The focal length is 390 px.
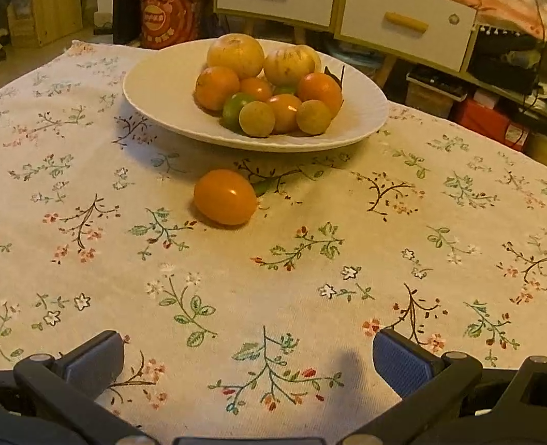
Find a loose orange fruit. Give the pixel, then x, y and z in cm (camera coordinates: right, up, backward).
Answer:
[224, 196], at (-2.8, 1.5, -22.0)

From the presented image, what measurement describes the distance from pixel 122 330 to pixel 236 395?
0.064 meters

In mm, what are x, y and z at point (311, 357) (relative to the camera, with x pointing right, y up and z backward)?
(18, -61, -168)

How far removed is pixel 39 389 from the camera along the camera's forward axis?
6.6cm

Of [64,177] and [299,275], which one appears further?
[64,177]

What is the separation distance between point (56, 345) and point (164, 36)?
1.350m

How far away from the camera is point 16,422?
5.1cm

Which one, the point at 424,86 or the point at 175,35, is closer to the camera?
the point at 424,86

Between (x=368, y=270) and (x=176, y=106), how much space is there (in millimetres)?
195

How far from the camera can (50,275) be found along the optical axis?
0.612 ft

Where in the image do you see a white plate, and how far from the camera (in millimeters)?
(148, 91), 285 millimeters

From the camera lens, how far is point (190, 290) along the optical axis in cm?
19.3

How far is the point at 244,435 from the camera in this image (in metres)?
0.139

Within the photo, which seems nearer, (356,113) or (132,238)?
(132,238)

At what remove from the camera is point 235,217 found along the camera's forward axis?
0.222m

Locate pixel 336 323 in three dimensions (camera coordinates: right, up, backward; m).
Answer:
(0.031, -0.049, -0.183)

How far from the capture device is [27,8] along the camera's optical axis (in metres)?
1.290

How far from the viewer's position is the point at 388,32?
3.172 ft

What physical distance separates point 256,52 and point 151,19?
115.2 centimetres
